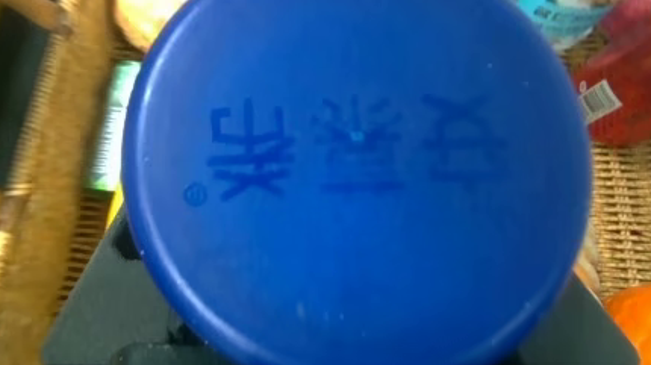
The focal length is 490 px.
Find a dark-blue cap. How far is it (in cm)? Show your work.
Location: (356, 146)
Opposite edges: (124, 165), (589, 165)
Apparent size = 589 - 124 = 465 px
True size ~ 6.3 cm
Distance = focal length * true size / apparent size = 490 * 6.3 / 465 = 6.6 cm
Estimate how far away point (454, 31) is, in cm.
7.0
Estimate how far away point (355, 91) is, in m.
0.07
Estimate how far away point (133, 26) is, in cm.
31.0
